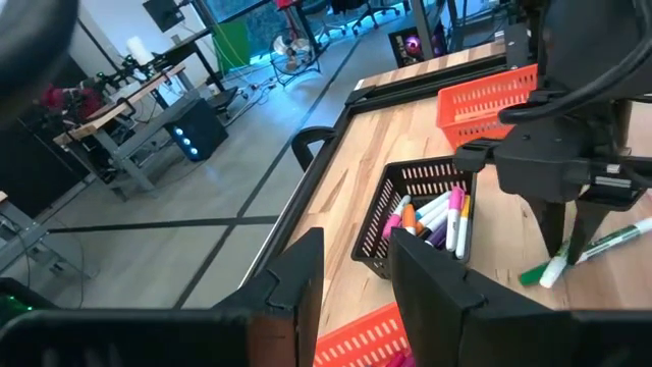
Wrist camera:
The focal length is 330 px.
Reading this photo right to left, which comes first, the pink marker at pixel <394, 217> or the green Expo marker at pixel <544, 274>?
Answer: the green Expo marker
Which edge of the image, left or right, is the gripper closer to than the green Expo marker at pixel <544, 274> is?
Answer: left
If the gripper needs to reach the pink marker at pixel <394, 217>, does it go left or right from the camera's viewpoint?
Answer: right
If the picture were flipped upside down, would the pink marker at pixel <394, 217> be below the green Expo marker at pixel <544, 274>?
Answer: yes
